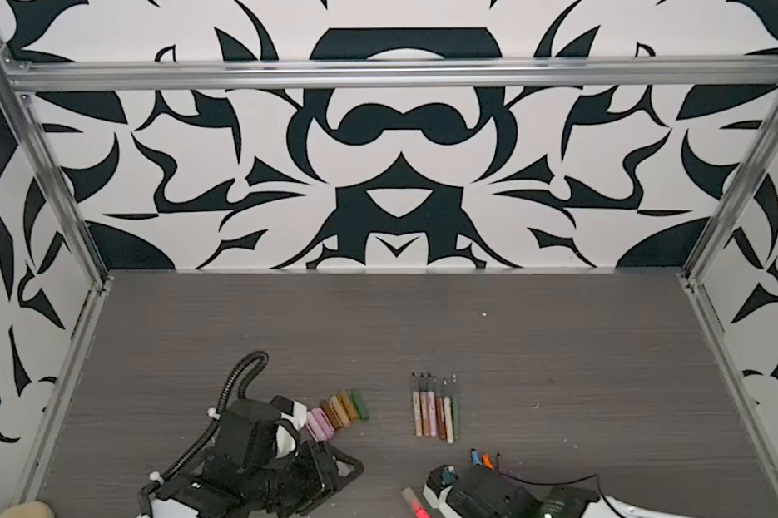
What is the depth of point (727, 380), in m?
1.11
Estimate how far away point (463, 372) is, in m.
1.08
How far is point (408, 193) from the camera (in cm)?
114.7
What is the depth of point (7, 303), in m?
0.99
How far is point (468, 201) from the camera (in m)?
1.15
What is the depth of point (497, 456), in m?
0.98
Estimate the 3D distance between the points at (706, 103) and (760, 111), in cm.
8.9
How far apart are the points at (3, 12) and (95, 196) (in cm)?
32.3
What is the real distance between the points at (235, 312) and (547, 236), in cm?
62.1
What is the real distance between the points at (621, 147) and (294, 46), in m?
0.56
